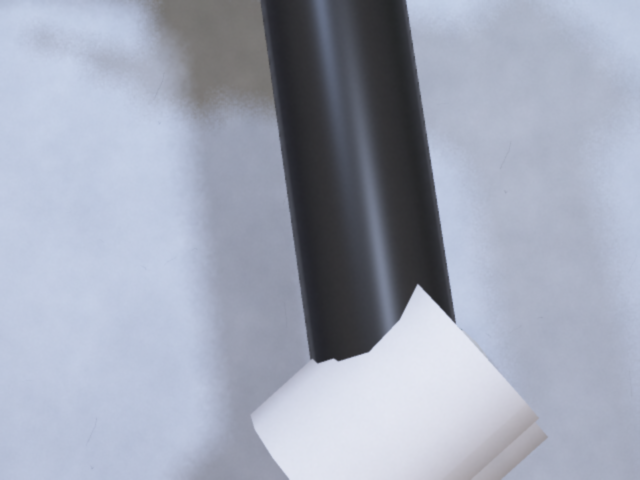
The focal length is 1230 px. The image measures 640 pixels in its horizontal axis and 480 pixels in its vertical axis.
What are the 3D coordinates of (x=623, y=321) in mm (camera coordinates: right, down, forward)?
(215, 58, 868)

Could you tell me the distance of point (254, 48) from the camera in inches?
33.96

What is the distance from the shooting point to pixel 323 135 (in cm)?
50.3

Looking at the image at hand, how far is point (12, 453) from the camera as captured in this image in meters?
0.870

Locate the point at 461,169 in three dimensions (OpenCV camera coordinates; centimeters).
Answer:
(10.0, -5.0, 86.5)

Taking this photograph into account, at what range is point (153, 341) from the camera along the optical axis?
0.868 meters

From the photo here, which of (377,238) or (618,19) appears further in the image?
(618,19)

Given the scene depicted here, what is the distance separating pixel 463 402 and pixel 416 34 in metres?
0.439

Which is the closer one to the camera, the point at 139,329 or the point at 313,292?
the point at 313,292

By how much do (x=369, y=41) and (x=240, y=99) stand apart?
0.366m

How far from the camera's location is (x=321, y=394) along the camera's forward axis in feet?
1.607

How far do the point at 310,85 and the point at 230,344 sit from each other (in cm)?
39.1

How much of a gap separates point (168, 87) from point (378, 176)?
0.397 meters

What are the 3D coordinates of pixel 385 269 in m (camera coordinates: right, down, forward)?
(0.026, 0.012, 0.493)

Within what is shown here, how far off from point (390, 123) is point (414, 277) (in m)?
0.064

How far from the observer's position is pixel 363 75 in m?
0.503

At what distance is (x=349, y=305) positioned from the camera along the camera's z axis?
494mm

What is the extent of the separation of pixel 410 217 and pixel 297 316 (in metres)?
0.376

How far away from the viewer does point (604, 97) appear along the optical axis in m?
0.864

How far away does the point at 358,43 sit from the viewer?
504mm

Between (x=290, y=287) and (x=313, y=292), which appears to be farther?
(x=290, y=287)
